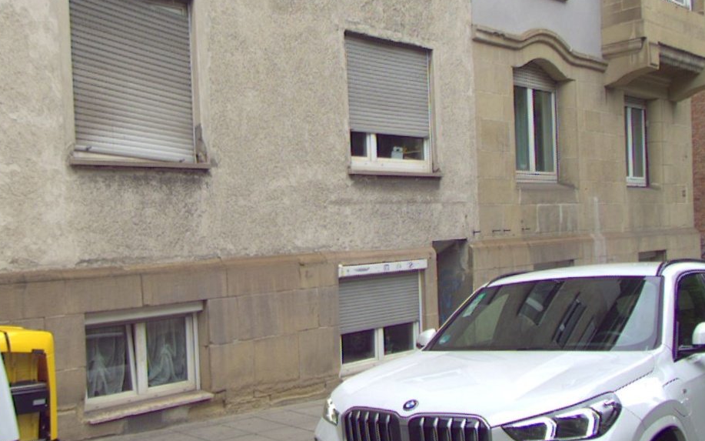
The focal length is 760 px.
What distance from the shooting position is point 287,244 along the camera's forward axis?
863cm

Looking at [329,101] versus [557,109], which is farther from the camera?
[557,109]

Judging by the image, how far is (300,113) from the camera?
8879mm

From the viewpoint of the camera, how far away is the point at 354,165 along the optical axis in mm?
9644

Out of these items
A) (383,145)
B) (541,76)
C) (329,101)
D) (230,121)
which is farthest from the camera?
(541,76)

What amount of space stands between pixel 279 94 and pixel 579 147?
24.1 ft

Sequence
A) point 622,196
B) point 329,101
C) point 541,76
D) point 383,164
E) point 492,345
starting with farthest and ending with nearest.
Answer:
point 622,196 > point 541,76 > point 383,164 > point 329,101 > point 492,345

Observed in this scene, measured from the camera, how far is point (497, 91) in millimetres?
12248

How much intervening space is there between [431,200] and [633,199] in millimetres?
6681

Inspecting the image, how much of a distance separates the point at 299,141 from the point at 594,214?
24.9 ft

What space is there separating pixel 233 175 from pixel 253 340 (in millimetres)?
1717

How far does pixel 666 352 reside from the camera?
4520mm

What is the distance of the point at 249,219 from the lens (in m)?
8.23

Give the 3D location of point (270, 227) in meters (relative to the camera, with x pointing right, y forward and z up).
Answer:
(-0.91, 8.47, -0.07)

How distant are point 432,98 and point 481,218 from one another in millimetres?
1932

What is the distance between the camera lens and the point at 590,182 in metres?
14.5

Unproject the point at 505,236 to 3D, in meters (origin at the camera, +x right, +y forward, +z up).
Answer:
(2.25, 12.26, -0.25)

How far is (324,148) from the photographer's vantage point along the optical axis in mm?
9207

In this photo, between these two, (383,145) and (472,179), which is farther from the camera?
(383,145)

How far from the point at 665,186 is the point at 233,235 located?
38.9ft

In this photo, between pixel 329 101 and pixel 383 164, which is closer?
pixel 329 101

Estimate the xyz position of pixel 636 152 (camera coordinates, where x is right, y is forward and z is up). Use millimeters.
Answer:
(5541, 16830, 1286)

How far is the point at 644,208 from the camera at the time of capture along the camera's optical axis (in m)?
16.4
